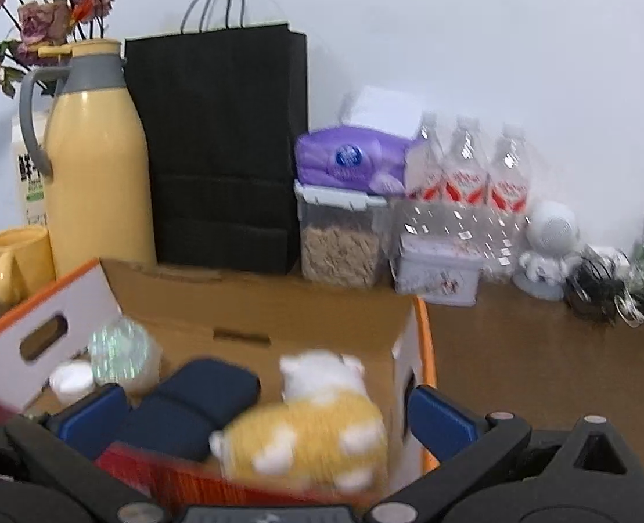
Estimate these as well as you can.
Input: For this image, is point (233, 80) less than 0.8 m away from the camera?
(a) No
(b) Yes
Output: b
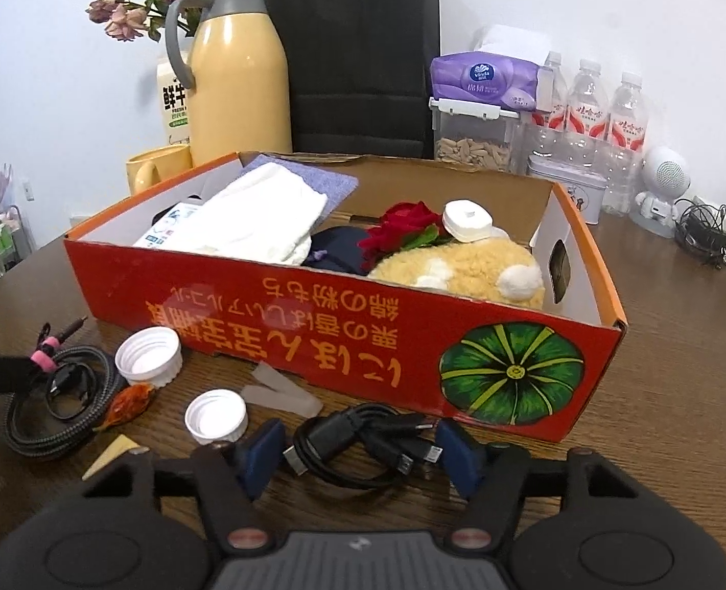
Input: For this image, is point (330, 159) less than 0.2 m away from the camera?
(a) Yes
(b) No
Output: b
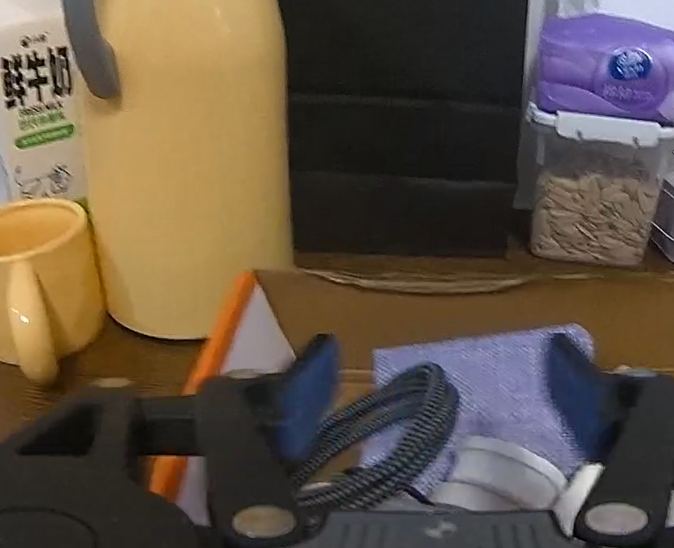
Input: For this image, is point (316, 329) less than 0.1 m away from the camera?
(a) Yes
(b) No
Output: b
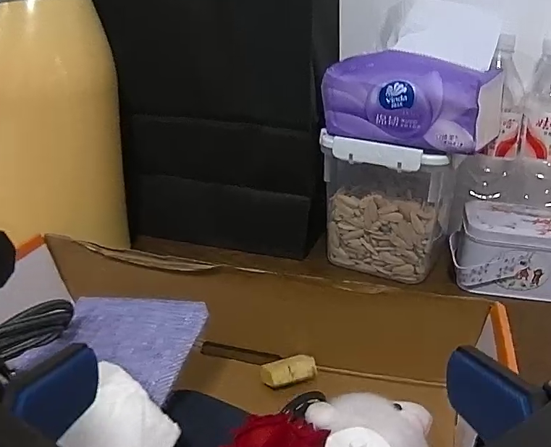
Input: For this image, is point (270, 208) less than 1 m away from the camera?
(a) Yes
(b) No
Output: a
